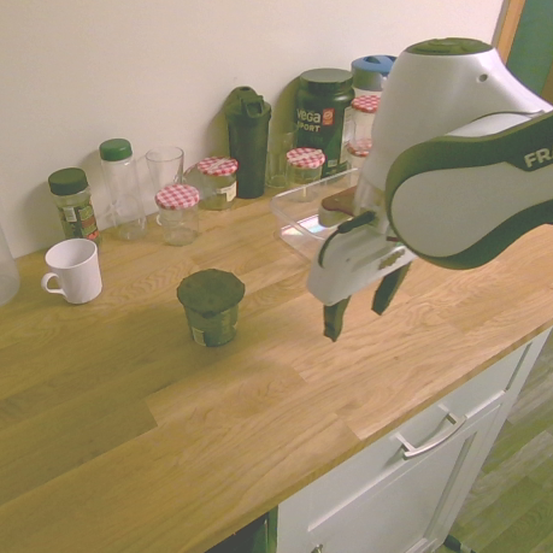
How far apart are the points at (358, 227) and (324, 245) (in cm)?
4.5
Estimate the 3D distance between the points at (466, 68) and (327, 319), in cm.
31.0
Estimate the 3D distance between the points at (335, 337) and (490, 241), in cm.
29.4
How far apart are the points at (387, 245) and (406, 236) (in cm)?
16.3
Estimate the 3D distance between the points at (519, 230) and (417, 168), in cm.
7.5
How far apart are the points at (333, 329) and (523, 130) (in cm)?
33.9
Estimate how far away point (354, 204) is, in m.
0.493
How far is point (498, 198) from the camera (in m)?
0.297
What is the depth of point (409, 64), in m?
0.391
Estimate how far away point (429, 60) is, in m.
0.378
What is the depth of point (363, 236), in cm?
47.5
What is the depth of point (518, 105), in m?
0.361
